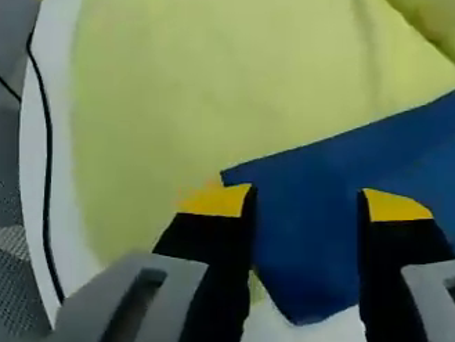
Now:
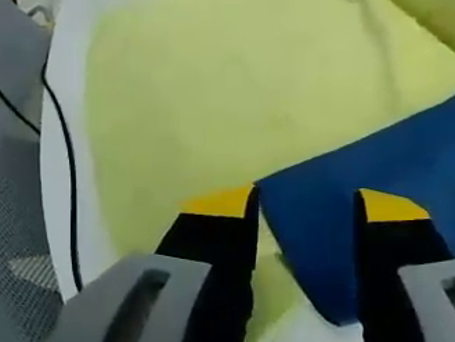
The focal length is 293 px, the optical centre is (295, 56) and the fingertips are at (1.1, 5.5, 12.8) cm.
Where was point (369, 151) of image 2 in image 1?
[352, 147]
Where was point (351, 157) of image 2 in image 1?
[331, 151]
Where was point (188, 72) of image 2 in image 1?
[173, 51]
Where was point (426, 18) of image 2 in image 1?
[414, 15]
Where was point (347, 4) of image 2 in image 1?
out of view
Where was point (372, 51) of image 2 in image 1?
[359, 45]
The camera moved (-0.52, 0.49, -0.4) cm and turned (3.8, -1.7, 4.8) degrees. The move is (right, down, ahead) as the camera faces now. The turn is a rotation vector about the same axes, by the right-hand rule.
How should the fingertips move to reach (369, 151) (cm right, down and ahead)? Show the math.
In image 1: (352, 147)
Lens distortion: too large to triangulate
Depth by eye ≈ 16.1 cm
Right of the camera ≈ 4.3 cm
Down from the camera ≈ 5.6 cm
Offset = (right, down, depth) - fingertips = (4.3, 5.6, 16.1) - (1.1, 5.5, 12.8) = (3.2, 0.1, 3.3) cm
Would the fingertips close on that exact spot? no
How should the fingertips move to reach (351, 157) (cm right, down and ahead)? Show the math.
In image 1: (331, 151)
Lens distortion: too large to triangulate
Depth by eye ≈ 16.0 cm
Right of the camera ≈ 3.2 cm
Down from the camera ≈ 5.8 cm
Offset = (right, down, depth) - fingertips = (3.2, 5.8, 16.0) - (1.1, 5.5, 12.8) = (2.1, 0.3, 3.2) cm
Would the fingertips close on that exact spot? no
